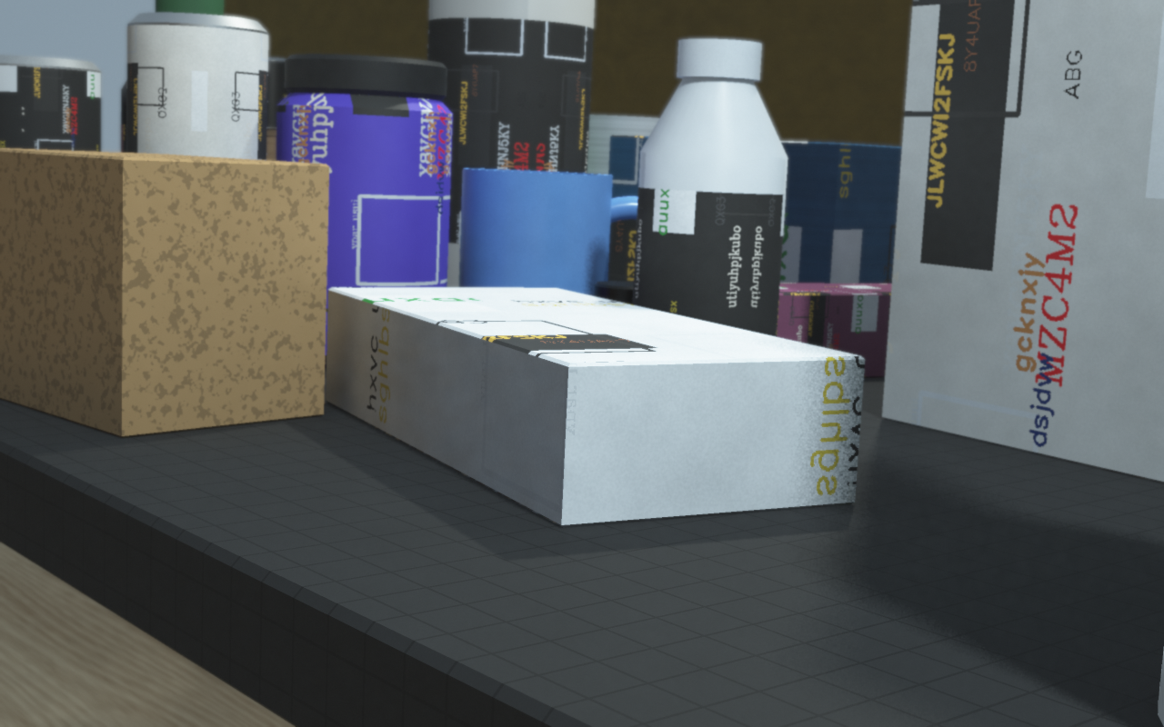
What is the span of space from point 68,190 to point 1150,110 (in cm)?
32.3

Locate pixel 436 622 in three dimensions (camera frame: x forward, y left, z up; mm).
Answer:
(285, 27, -49)

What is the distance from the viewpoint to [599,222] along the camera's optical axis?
0.644m

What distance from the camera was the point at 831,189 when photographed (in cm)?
76.2

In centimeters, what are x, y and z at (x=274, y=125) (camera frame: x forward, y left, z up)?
(230.8, 46.9, 36.2)

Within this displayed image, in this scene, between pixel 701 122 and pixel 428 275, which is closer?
pixel 701 122

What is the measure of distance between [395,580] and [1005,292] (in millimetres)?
262

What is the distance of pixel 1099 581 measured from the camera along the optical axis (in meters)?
0.337

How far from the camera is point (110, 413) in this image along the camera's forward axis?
447mm

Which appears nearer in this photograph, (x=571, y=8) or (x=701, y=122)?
(x=701, y=122)

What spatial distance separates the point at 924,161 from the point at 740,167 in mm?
63

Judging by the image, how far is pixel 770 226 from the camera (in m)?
0.535

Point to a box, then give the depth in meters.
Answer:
(162, 289), 0.447 meters

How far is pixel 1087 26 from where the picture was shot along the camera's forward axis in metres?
0.463

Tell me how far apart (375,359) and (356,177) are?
13.1 cm

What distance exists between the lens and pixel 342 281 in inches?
23.22

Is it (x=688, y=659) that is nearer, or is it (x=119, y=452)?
(x=688, y=659)

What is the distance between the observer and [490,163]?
77.5 cm
